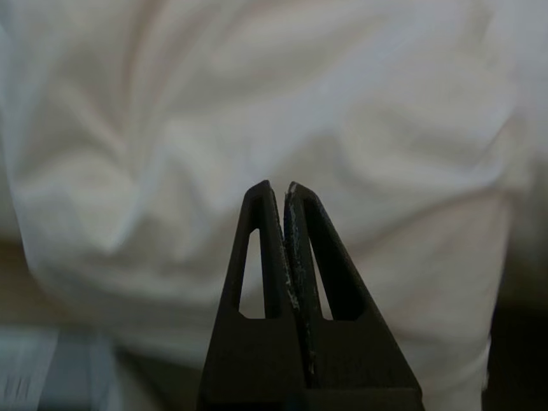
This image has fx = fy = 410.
<question>I want to know how far point (381, 274) is from the camera.</question>
<answer>26.7 centimeters.</answer>
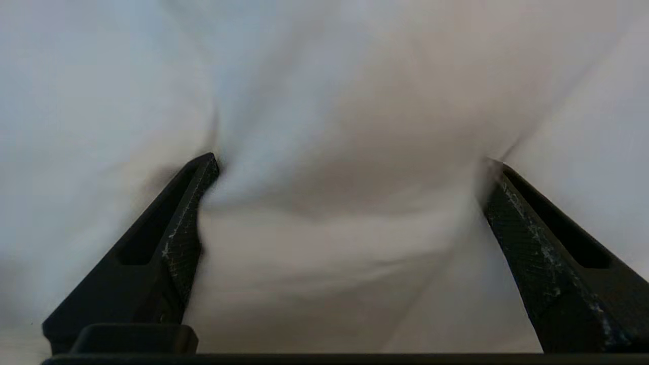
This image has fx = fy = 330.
<question>I want to know how far point (565, 72) is from the camera.</question>
<answer>11.7 centimeters.</answer>
